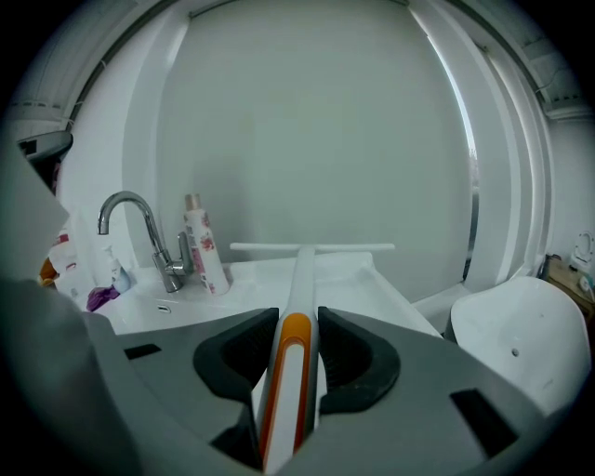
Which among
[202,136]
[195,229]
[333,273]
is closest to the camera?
[195,229]

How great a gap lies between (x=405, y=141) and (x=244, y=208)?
577mm

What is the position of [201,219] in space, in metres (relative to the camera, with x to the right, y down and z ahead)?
(-0.180, -0.034, 0.230)

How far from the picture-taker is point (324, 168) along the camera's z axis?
38.1 cm

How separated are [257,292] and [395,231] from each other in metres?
0.45

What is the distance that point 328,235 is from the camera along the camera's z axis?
0.42 meters

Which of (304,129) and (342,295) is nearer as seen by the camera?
(342,295)

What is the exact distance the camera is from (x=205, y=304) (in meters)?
0.26

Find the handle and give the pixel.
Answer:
[295, 363]

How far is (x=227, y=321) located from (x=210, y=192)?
18.52 inches

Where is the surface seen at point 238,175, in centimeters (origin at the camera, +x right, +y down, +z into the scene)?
(-18.6, -19.7, 39.7)

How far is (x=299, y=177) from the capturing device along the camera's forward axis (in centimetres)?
39.0

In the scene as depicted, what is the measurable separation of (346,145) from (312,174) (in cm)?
13.7

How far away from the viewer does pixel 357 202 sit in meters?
0.40

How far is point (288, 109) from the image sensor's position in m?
0.34

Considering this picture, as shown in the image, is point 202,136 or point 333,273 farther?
point 202,136

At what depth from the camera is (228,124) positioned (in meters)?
0.36

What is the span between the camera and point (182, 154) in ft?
1.26
